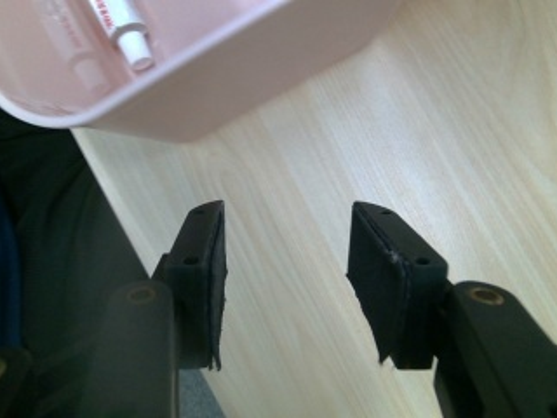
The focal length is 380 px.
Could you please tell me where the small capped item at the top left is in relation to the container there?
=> The white tube is inside the pink container.
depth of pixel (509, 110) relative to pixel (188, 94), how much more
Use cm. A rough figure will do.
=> 9
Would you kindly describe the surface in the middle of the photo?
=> It is a light surface with a wood-grain pattern.
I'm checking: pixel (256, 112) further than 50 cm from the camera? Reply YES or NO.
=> NO
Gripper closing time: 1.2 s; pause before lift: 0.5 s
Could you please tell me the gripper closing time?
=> 1.2 s
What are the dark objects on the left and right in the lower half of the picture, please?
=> Black gripper fingers
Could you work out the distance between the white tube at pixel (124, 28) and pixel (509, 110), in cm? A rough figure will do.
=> 22
